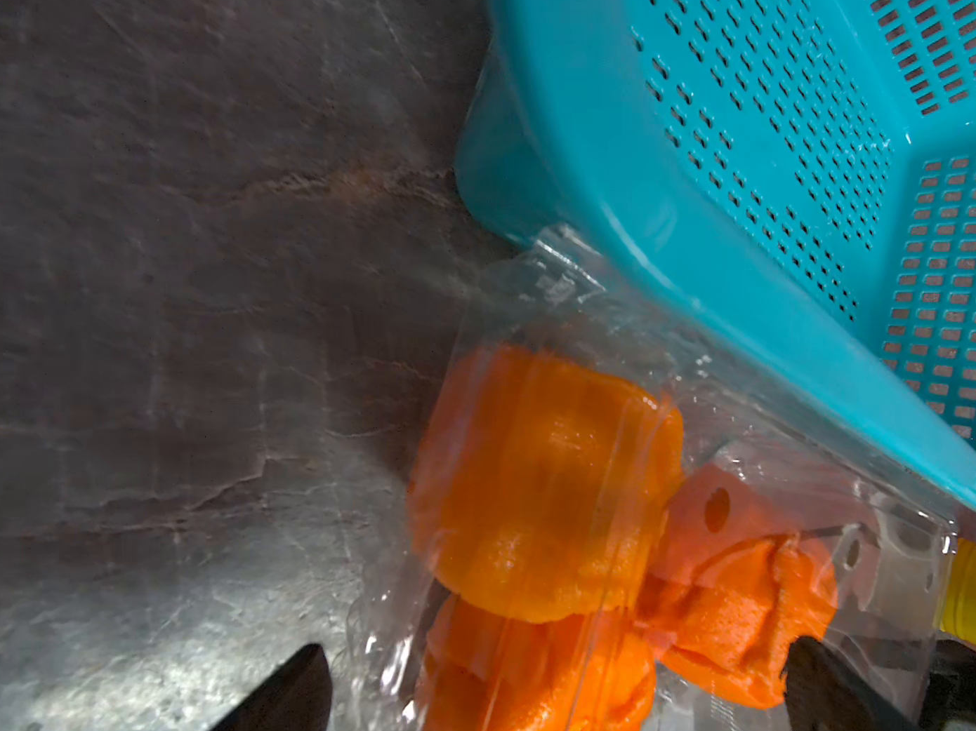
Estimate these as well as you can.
From the middle of the image, which direction, left or right, should a sideways sweep go so that it reaches the border having never met the lumpy orange fruit at (740, 584)?
=> left
As seen from the camera, a string stretched from the gripper to the lumpy orange fruit at (740, 584) would run in which direction, right or left?
=> right
